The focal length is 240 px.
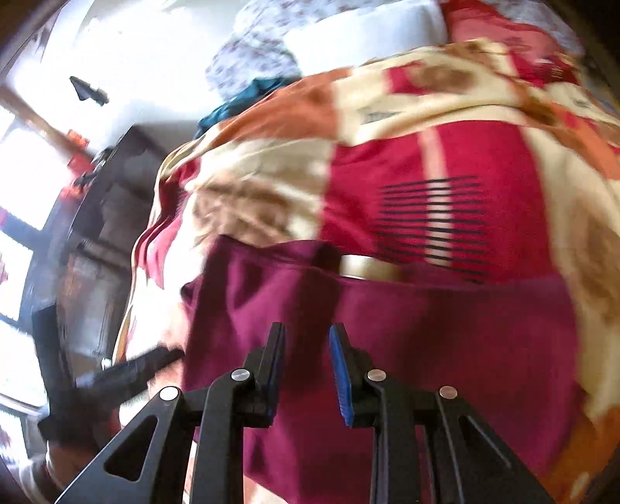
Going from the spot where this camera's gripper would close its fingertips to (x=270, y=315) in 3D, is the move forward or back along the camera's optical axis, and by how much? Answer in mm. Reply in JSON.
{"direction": "forward", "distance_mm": 62}

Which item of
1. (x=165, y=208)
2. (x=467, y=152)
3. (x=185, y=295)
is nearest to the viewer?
(x=467, y=152)

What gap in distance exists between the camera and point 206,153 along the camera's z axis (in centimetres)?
38.0

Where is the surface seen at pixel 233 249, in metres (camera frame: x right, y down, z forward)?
(-0.074, -0.018, 0.236)

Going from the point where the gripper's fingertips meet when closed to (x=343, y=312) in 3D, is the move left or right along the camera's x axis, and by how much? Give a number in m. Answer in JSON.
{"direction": "right", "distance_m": 0.026}

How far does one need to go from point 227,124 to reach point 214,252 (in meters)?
0.29

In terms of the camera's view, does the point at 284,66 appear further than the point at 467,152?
Yes

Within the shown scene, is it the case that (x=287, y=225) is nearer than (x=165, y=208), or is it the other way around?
(x=287, y=225)

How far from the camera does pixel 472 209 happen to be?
165 millimetres

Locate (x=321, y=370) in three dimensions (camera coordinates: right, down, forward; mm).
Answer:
(12, 75, 161)

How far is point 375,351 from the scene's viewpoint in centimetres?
13.9

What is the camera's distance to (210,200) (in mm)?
322

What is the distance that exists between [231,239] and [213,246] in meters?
0.02

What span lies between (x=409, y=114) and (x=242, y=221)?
0.25 metres

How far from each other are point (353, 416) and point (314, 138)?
0.33 m

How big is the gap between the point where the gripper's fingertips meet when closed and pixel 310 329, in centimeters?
4.5

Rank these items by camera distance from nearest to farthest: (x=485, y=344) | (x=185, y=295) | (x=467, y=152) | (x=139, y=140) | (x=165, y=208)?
1. (x=485, y=344)
2. (x=467, y=152)
3. (x=185, y=295)
4. (x=165, y=208)
5. (x=139, y=140)

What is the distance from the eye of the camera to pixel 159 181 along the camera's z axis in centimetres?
44.0

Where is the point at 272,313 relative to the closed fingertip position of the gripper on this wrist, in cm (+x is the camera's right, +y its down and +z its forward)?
(-2.8, 0.1, 6.1)

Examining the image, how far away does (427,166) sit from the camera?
205 mm

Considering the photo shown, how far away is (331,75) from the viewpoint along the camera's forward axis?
0.950ft

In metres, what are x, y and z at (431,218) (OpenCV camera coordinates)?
(0.113, -0.044, 0.189)

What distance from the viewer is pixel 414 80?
210 millimetres

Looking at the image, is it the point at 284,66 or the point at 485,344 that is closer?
the point at 485,344

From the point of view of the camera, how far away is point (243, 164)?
313mm

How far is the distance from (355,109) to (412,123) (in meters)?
0.09

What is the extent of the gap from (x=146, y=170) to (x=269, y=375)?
2063mm
